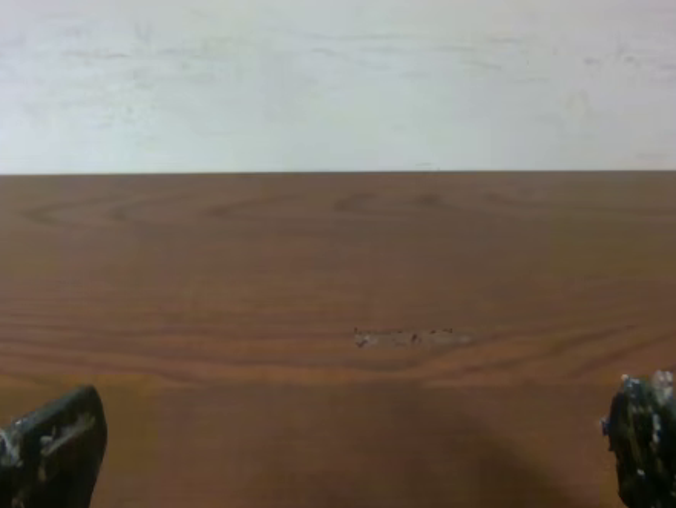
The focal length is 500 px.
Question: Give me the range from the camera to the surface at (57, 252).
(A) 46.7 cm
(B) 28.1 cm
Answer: (A)

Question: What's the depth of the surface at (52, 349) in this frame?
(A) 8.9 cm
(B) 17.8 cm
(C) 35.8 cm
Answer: (C)

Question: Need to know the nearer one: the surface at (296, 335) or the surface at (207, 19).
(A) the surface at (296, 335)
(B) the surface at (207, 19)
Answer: (A)

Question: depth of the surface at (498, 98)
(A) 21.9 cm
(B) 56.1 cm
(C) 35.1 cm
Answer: (B)

